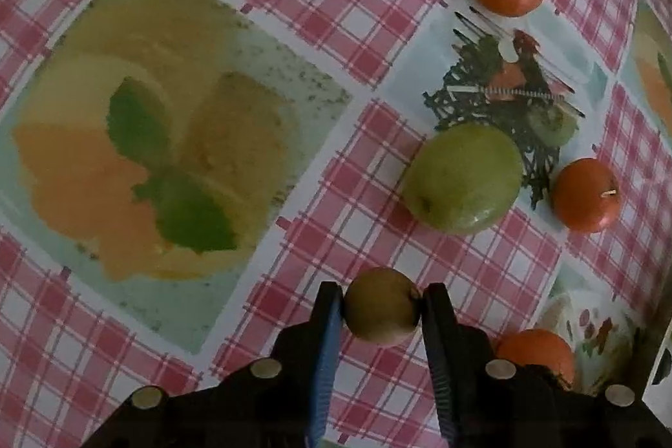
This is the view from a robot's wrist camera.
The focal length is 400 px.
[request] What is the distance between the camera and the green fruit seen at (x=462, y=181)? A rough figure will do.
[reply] ~0.13 meters
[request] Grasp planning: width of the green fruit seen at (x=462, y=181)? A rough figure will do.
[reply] ~0.04 meters
